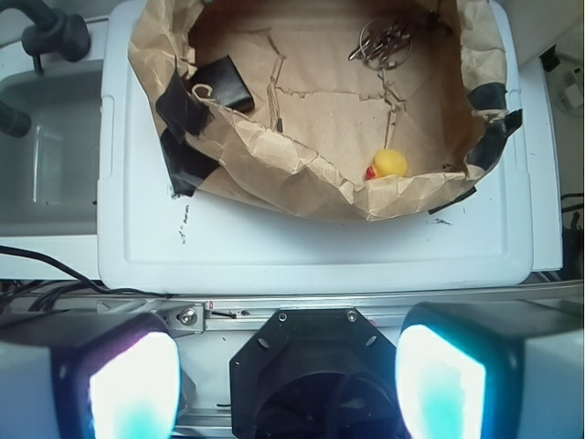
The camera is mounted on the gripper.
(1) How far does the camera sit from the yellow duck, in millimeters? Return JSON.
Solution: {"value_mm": 273}
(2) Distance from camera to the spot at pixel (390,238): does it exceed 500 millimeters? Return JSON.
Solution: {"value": false}
